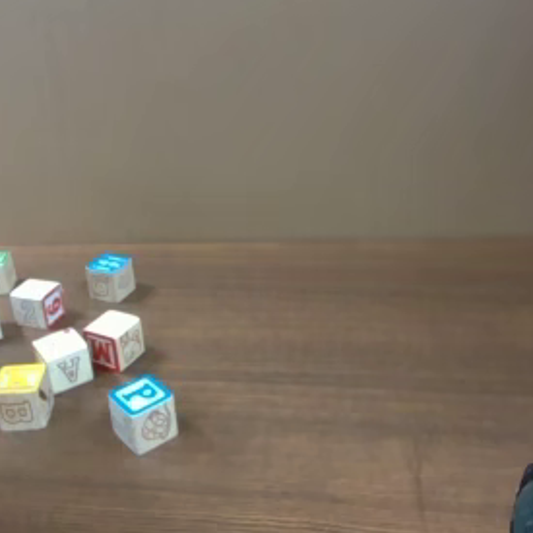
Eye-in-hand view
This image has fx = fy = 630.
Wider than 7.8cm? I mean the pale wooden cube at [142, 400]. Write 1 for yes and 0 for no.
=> 0
